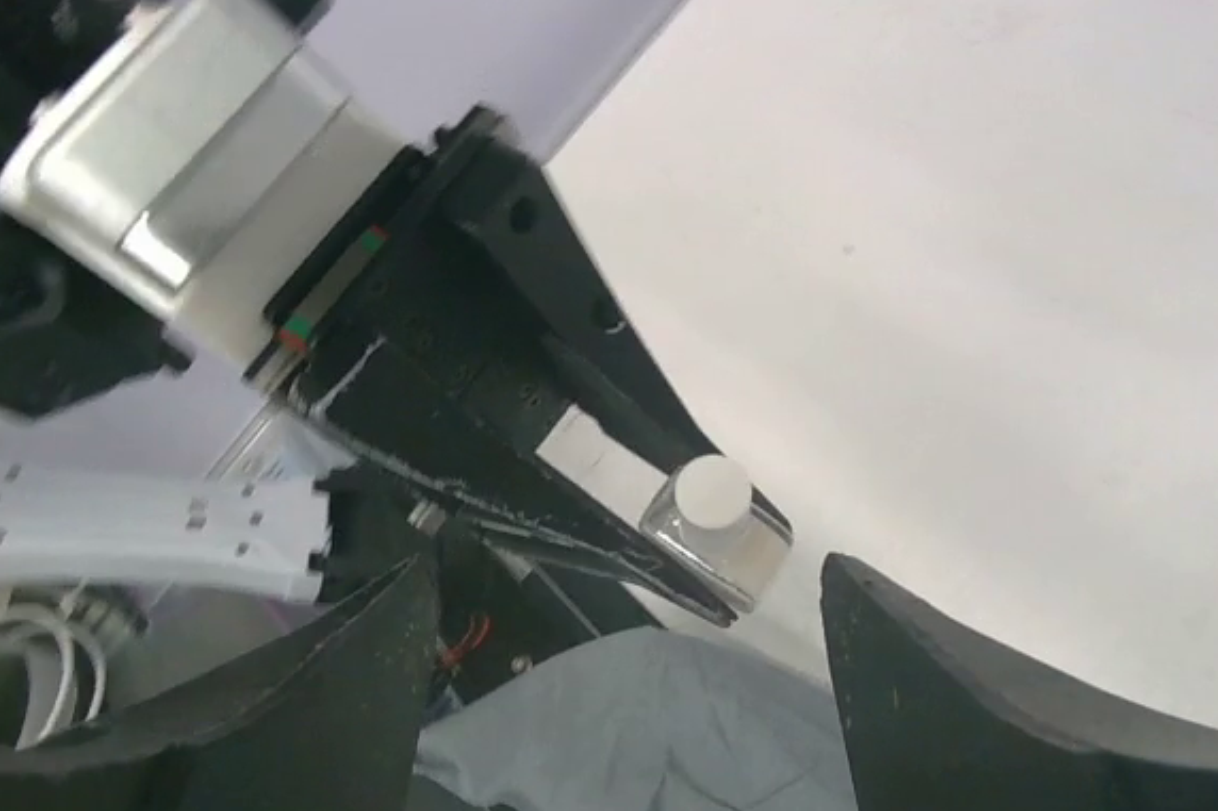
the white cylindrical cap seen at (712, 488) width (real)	2 centimeters.
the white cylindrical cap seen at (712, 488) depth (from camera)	20 centimeters.
